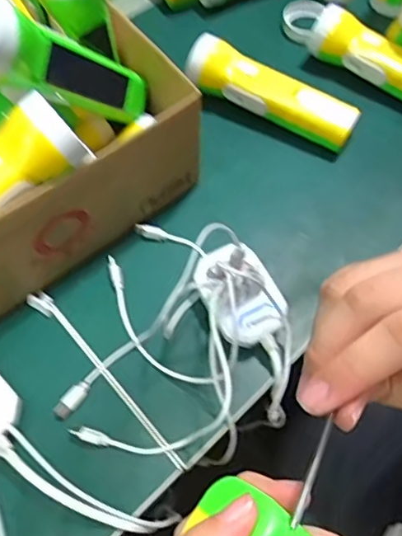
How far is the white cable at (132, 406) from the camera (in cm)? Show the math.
Edge pixels: (32, 294), (189, 467)
Physical size ≈ 17.0 cm
Size in pixels = √((189 - 32)² + (467 - 294)²) = 234 px
Focal length ≈ 510 px
Depth = focal length · physical size / size in pixels = 510 · 17.0 / 234 = 37.1 cm
